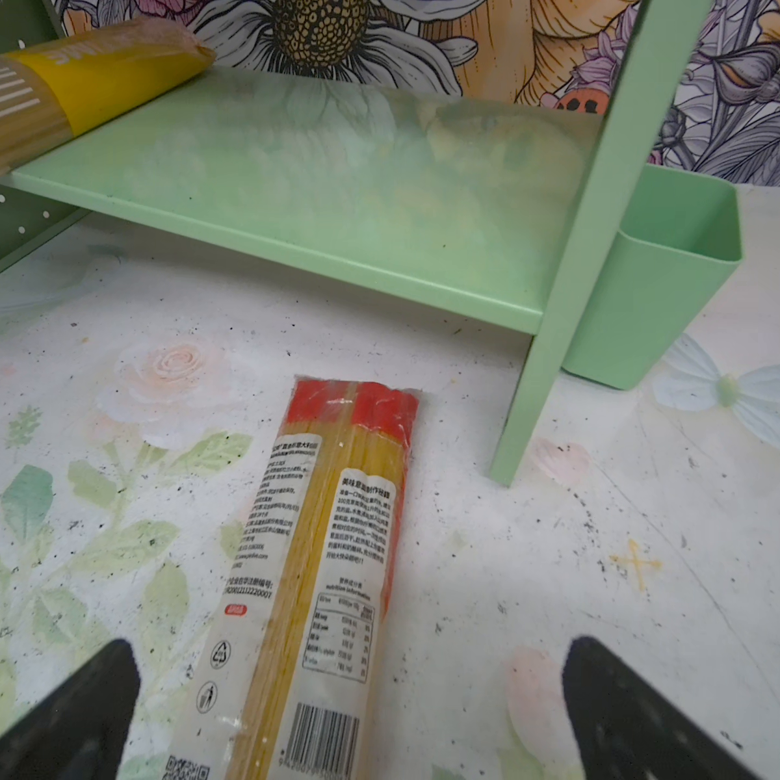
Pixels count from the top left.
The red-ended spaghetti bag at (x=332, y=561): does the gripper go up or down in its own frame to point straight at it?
It's down.
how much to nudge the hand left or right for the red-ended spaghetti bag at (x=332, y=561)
6 mm left, roughly.
